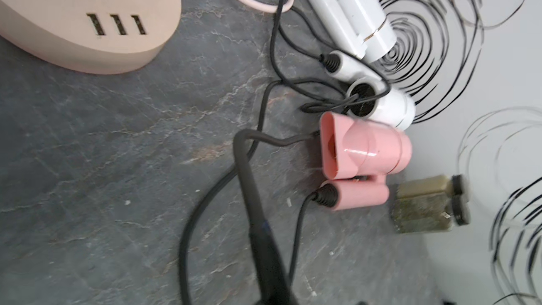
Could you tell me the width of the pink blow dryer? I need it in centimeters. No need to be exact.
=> The pink blow dryer has a width of 10 cm.
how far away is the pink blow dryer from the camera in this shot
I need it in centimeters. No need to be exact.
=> The photo places the pink blow dryer at a depth of 32 cm.
